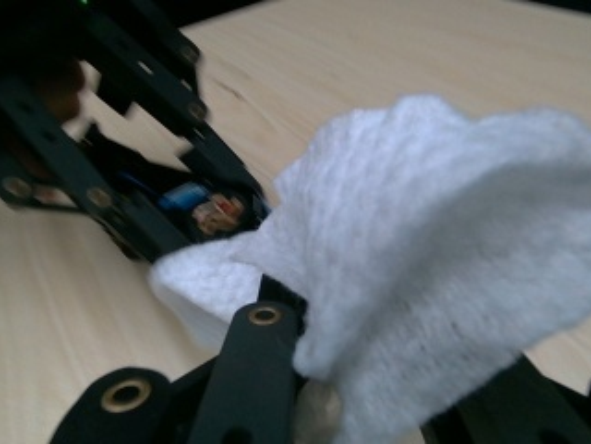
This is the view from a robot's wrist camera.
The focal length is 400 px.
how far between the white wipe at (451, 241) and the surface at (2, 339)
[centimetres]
22.7 cm
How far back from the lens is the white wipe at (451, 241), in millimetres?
60 mm
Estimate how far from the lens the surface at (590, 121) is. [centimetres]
28.6 cm
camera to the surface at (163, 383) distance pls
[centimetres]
6.2 cm
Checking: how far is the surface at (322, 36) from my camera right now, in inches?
17.8 in
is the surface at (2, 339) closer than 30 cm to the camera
yep
